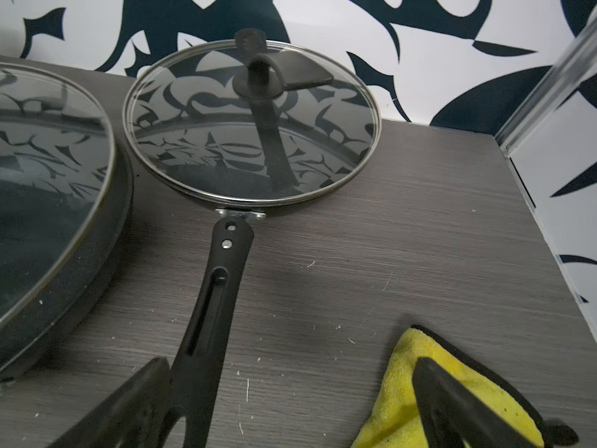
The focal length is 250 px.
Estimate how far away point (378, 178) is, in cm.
38.6
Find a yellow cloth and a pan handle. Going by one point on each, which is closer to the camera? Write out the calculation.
Yellow cloth: pixel (391, 428), depth: about 20.8 cm
Pan handle: pixel (197, 366), depth: about 13.4 cm
Compare the depths: 13.4 < 20.8
Closer: pan handle
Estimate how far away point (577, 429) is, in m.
0.228
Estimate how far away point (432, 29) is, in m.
0.396
